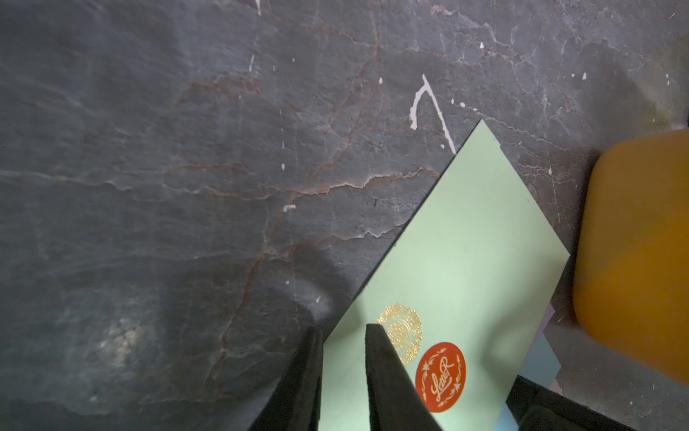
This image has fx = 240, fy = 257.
How far laterally do the gripper fingers have to travel to be aligned with the pale green envelope? Round it.
7 cm right.
What depth would a depth sensor at the camera report for the pale green envelope? Round it.
13 cm.
Give me the in-plane correction for aiming the gripper at the red seal. Round it.
5 cm right, 4 cm down.
If the hand keeps moving straight where it points, how far until the fingertips are level with the red seal? Round it.
1 cm.
